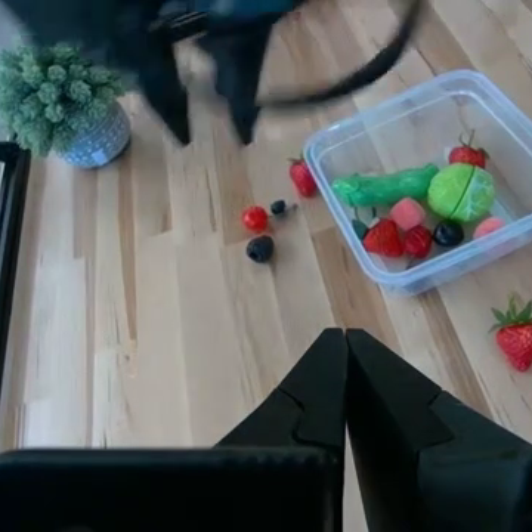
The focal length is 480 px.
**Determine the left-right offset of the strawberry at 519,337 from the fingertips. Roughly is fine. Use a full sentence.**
The side offset from the fingertips to the strawberry at 519,337 works out to 135 millimetres to the right.

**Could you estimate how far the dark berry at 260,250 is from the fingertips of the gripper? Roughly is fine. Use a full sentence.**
The distance separating the dark berry at 260,250 from the fingertips is 332 millimetres.

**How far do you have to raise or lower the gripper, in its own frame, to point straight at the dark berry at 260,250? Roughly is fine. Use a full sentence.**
In the gripper's own frame, the vertical correction needed to align with the dark berry at 260,250 is 75 millimetres down.

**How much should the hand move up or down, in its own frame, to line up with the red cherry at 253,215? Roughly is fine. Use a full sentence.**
The up/down offset of the red cherry at 253,215 from the tool axis, in the gripper's own frame, is 50 millimetres down.

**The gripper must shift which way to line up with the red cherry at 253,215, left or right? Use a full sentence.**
Relative to the gripper, the red cherry at 253,215 is on the left.

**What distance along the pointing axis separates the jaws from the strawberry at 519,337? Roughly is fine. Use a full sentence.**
Looking down the gripper's axis, the fingertips are behind the strawberry at 519,337 by 199 millimetres.

